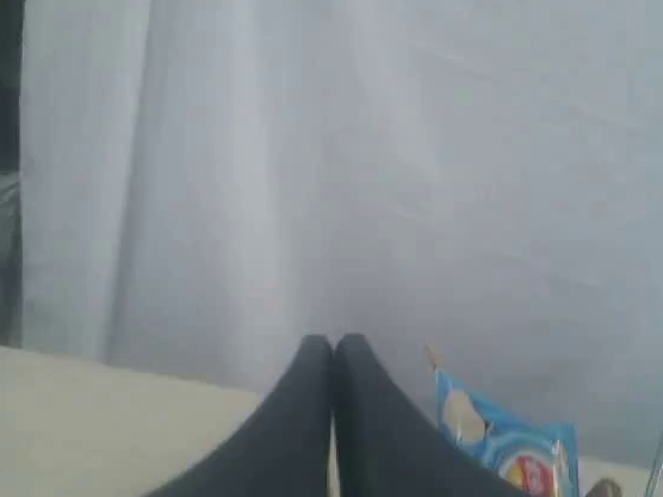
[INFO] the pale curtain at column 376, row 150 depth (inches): 34
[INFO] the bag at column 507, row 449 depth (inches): 15
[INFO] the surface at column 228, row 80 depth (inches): 32
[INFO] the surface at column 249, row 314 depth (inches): 36
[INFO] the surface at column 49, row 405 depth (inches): 24
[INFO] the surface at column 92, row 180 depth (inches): 33
